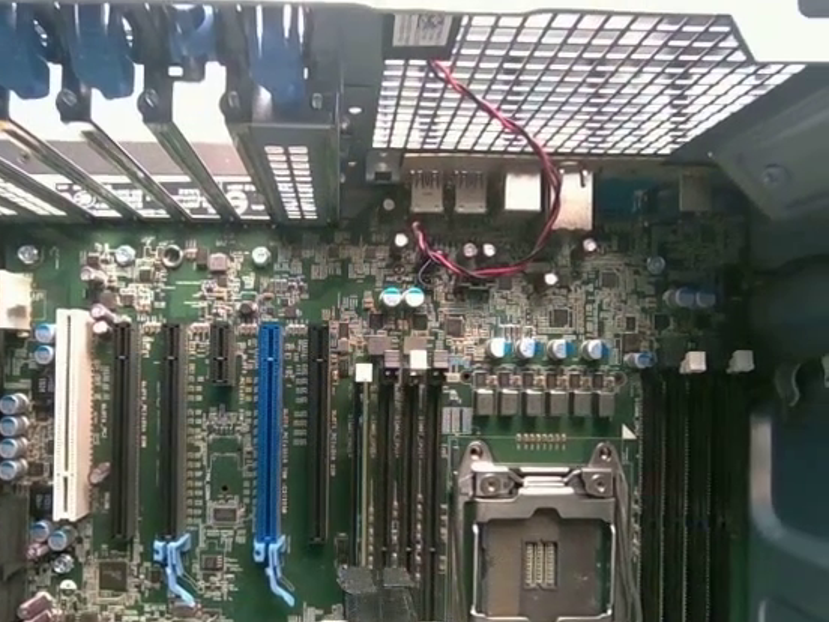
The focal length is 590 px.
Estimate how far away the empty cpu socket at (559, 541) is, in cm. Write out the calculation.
Physical size ≈ 6.0 cm
Endpoints: (475, 539), (614, 543)
Size in the image = √((614 − 475)² + (543 − 539)²) = 139 px
Distance = focal length × physical size ÷ size in the image = 590 × 6.0 ÷ 139 = 25.5 cm
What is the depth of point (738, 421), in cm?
25.8
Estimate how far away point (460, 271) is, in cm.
25.4
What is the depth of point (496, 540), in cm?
25.4
